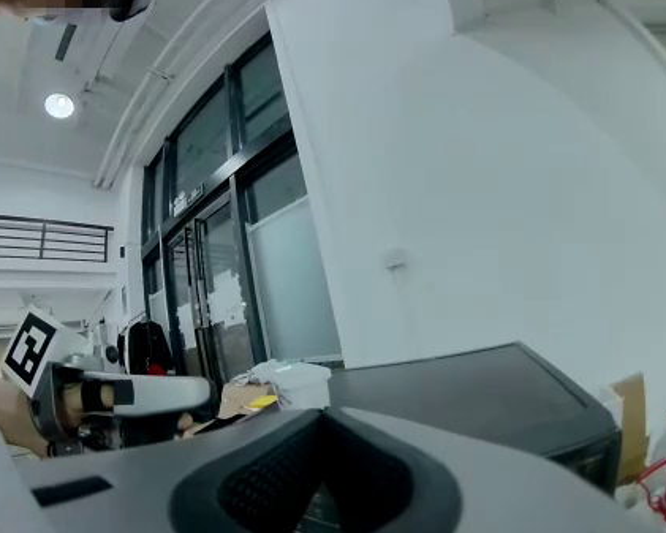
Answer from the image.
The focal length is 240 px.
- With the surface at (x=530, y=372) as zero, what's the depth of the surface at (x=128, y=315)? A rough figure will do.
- 265cm
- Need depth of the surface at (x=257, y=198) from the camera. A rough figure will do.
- 218cm
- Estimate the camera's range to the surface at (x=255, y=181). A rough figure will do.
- 221cm
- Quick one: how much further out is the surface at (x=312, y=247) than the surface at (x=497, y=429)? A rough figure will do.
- 152cm
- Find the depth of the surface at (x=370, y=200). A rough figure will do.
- 119cm
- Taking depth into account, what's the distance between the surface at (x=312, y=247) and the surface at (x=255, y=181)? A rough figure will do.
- 104cm
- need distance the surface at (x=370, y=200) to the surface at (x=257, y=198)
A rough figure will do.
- 138cm
